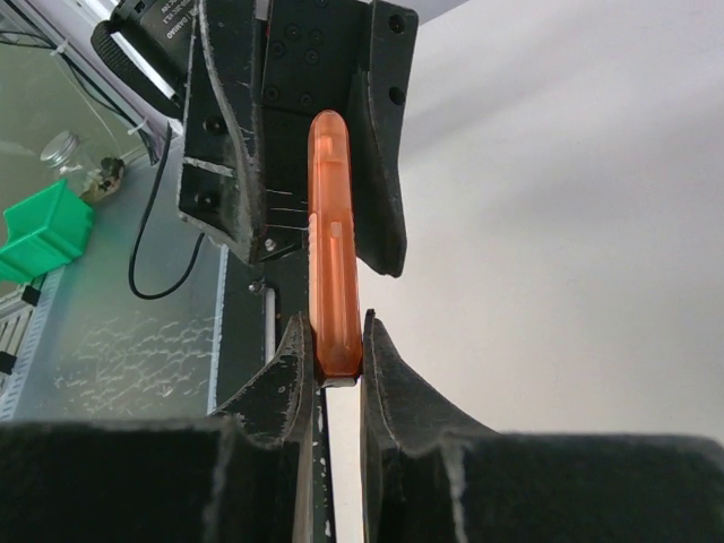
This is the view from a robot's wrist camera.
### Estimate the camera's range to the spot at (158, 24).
Close to 246 millimetres.

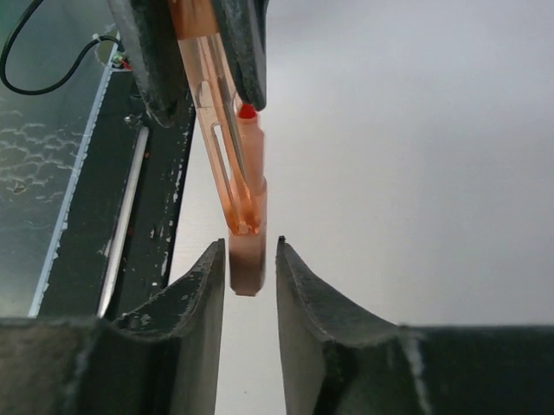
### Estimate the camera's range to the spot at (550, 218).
Close to 366 millimetres.

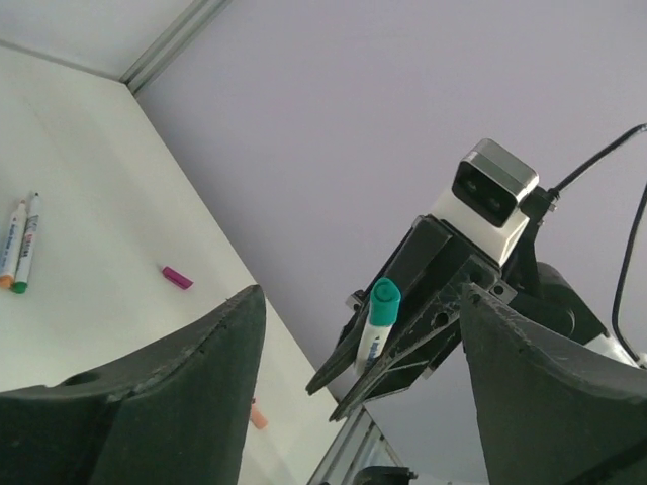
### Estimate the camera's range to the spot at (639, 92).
Close to 588 millimetres.

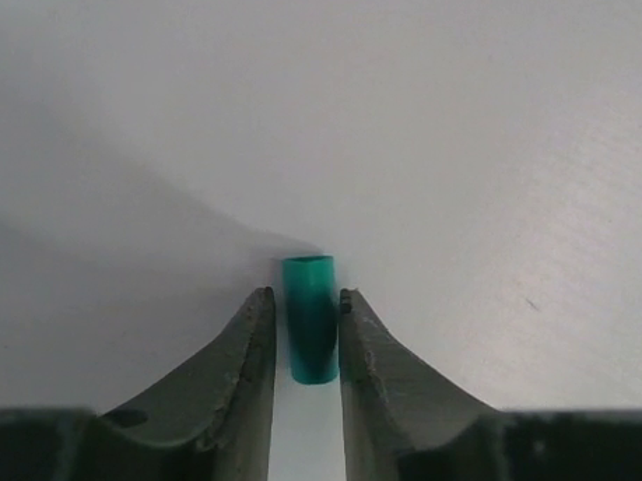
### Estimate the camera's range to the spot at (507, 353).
Close to 155 millimetres.

